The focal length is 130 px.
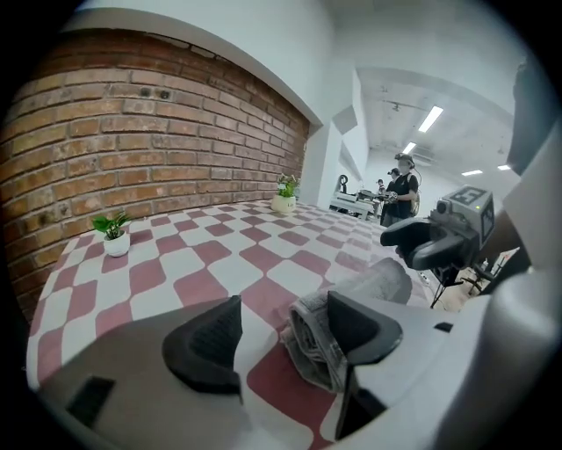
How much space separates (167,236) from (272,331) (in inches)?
13.30

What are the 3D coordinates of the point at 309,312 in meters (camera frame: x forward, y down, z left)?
(0.100, 0.071, -0.021)

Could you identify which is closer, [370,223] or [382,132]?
[370,223]

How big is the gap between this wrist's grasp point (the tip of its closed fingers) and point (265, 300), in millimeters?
94

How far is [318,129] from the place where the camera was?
966 millimetres

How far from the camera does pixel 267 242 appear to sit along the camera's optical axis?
0.343m

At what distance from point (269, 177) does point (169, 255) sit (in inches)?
29.24

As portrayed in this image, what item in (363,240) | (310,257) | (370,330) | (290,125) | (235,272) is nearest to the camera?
(370,330)

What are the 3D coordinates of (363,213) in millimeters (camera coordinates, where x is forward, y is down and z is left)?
(1392, -176, -920)

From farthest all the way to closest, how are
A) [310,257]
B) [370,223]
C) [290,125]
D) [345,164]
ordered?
[345,164], [290,125], [370,223], [310,257]

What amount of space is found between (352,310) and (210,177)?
2.139ft

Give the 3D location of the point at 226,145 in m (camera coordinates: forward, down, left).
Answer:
(0.531, -0.386, 0.265)

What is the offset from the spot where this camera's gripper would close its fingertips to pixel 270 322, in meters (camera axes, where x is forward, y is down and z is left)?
(0.039, 0.066, 0.025)

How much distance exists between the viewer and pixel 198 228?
353 mm

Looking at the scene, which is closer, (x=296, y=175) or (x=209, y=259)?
(x=209, y=259)

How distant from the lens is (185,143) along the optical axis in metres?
0.388

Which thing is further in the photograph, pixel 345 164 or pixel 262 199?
pixel 345 164

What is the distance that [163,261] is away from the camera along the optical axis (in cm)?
20.2

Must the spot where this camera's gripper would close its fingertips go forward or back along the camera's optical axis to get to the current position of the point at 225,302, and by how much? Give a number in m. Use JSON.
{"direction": "back", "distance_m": 0.038}

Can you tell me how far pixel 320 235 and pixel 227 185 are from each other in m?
0.501

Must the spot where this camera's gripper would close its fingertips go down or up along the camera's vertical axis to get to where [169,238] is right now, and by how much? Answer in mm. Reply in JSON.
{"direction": "up", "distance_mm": 28}

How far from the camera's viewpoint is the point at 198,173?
478 millimetres

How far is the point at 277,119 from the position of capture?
70.7 centimetres

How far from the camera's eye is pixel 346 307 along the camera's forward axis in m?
0.067

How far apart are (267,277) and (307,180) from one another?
1086mm

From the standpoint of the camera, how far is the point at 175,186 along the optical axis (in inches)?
16.39

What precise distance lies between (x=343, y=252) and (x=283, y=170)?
0.787m
